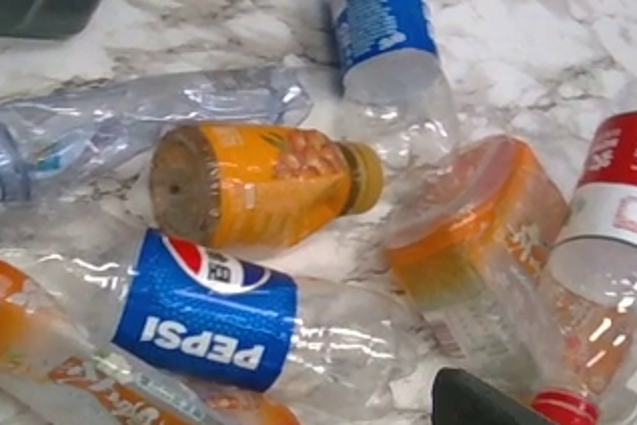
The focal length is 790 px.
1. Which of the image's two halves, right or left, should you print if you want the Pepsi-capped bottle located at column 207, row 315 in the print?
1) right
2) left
2
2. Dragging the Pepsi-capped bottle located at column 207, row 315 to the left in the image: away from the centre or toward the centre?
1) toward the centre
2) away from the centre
2
